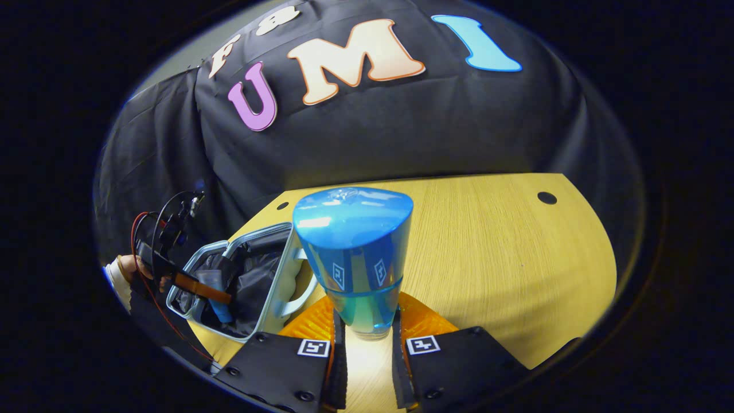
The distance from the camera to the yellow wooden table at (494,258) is 24.1 centimeters.
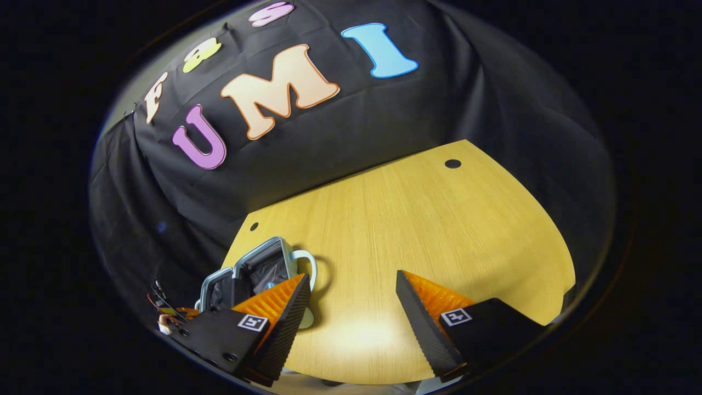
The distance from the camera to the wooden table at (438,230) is 37.8 centimeters.
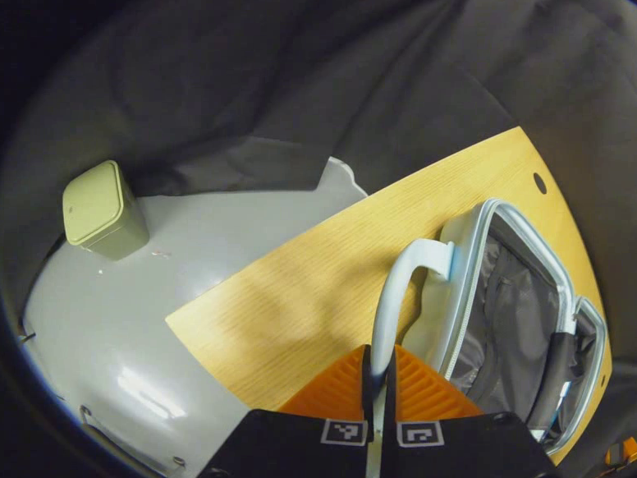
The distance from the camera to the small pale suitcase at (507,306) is 19.5 centimeters.
